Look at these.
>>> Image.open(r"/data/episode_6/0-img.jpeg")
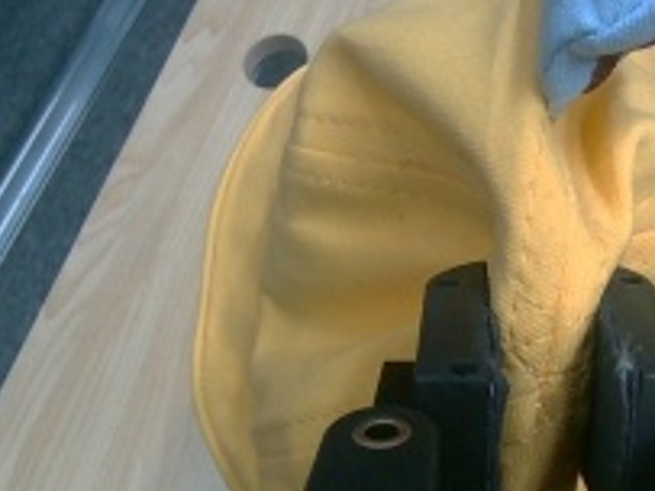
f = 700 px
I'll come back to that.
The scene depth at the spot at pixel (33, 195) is 135.5 cm.
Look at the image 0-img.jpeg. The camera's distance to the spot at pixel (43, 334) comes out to 52.1 cm.
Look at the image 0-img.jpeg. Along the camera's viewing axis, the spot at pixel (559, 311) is 8.8 cm out.
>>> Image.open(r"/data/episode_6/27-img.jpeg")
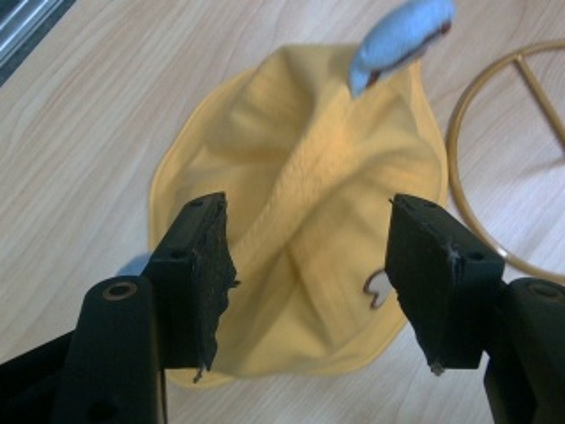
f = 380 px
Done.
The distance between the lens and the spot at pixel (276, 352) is 17.2 cm.
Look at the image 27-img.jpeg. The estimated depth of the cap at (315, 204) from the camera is 15.5 cm.
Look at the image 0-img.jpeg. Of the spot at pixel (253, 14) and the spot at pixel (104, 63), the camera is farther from the spot at pixel (104, 63).
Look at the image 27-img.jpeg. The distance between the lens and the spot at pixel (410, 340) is 24.1 cm.
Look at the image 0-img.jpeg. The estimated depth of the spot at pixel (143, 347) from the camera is 49.7 cm.
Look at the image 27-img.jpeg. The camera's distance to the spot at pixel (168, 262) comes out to 7.4 cm.
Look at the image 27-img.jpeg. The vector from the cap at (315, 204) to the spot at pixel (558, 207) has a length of 18.5 cm.
